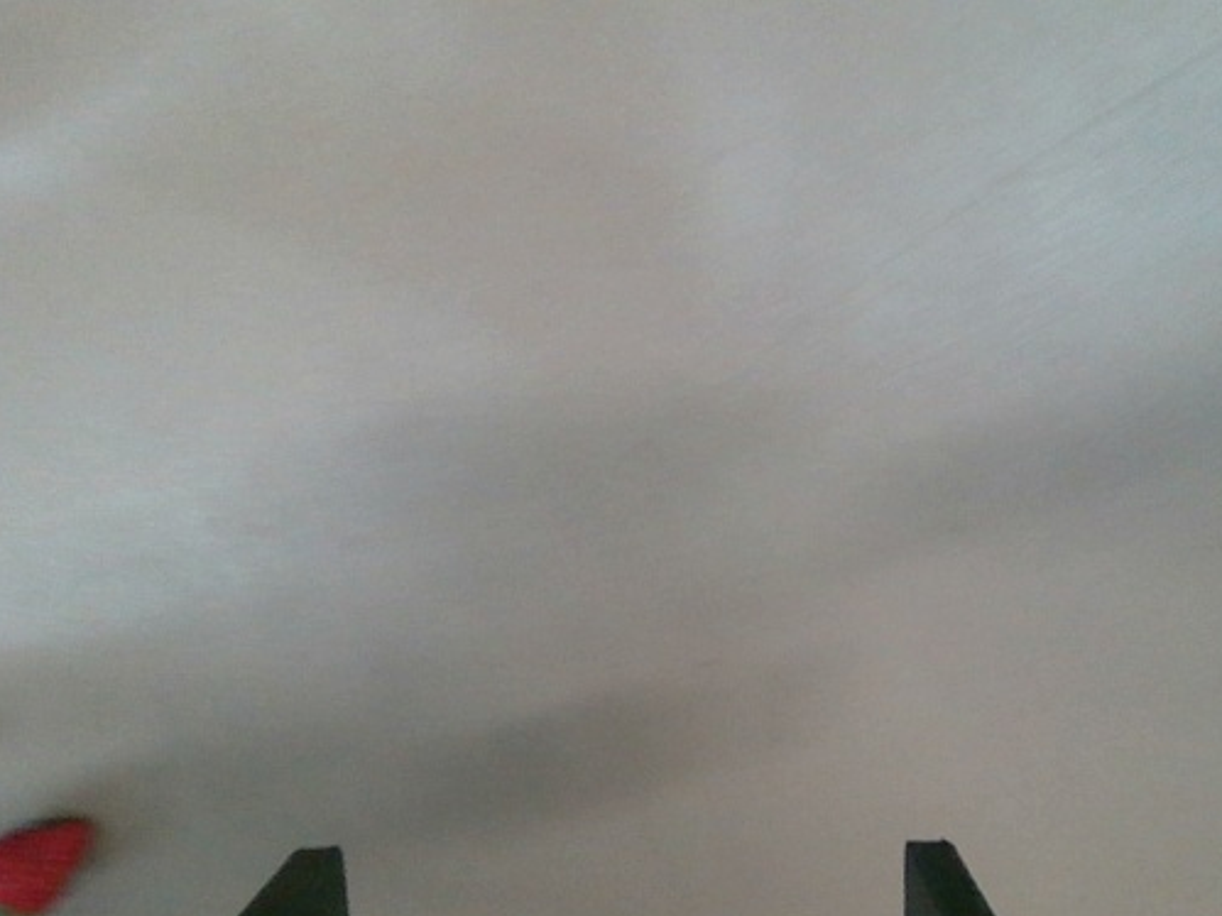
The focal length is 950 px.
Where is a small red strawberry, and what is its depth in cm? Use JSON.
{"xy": [23, 873], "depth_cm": 34.4}
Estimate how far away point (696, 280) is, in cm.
29.3
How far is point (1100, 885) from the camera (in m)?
0.320
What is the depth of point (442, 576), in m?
0.318
